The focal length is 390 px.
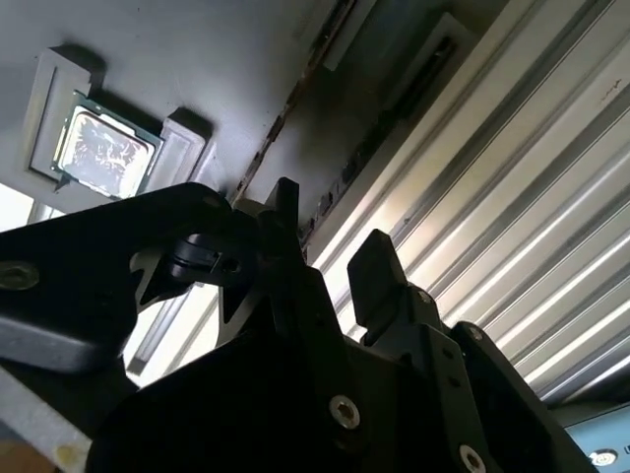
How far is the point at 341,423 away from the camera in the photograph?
2.37 inches

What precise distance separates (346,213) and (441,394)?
4.69 inches

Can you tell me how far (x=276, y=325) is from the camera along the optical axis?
0.275ft

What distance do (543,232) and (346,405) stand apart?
0.588 ft

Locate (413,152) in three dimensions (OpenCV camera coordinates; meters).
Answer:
(0.046, -0.038, 0.179)

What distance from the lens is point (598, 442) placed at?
0.23m

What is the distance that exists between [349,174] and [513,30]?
0.284 feet

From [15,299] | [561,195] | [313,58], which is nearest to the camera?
[15,299]

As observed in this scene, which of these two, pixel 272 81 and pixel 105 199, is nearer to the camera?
pixel 272 81

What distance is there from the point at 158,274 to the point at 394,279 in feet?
0.22

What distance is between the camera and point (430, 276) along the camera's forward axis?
0.21 meters

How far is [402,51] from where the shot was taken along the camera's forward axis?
148 millimetres

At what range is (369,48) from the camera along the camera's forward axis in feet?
0.48

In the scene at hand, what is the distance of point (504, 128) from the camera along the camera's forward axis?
17.4 cm

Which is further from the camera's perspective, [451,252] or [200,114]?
[451,252]

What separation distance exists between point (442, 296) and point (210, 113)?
0.508 ft

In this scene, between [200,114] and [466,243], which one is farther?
[466,243]

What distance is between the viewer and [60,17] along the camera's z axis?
143mm

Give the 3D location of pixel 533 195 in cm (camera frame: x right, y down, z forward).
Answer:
(10.7, -2.0, 19.0)

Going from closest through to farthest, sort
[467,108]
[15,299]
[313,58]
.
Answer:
[15,299] < [313,58] < [467,108]

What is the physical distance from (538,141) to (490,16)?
6.1 cm

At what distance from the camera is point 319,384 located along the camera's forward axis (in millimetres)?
65

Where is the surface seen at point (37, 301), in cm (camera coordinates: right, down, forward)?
(-4.4, 1.0, 6.2)
